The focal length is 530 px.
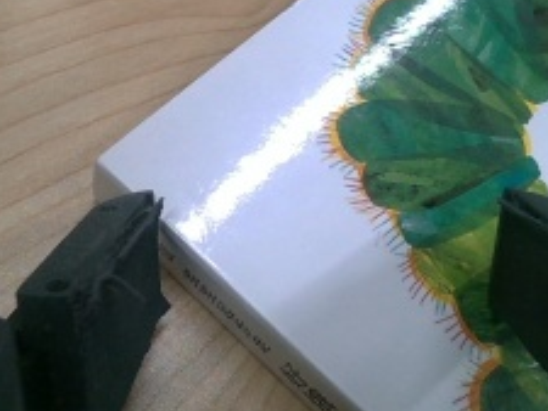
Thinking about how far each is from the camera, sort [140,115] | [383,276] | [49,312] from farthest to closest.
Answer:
[140,115], [383,276], [49,312]

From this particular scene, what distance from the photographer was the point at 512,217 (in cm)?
8.7

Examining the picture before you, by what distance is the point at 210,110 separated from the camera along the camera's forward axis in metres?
0.098

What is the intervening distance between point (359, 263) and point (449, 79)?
0.153 ft

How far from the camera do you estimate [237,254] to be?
8.9 cm

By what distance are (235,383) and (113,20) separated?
10.2cm

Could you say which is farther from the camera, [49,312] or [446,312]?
[446,312]

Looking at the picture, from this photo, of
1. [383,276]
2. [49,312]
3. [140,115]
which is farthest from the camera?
[140,115]

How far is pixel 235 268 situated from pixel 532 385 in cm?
5.4

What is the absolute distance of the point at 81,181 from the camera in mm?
118

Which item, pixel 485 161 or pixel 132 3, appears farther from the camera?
pixel 132 3

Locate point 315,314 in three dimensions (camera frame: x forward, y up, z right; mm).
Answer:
(87, -18, 7)

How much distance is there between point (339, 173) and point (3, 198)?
0.231 ft

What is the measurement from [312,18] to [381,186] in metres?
0.040

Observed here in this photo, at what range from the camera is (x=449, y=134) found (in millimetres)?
104

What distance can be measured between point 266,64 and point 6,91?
0.065 meters

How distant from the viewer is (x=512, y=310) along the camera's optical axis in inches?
3.45

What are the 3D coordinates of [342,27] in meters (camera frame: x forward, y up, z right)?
(0.111, 0.038, 0.014)

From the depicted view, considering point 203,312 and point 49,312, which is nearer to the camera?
point 49,312

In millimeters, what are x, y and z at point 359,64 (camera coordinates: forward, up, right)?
(107, 29, 17)

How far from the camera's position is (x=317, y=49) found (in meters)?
0.106

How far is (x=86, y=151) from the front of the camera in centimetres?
12.2

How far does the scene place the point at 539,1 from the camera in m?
0.127
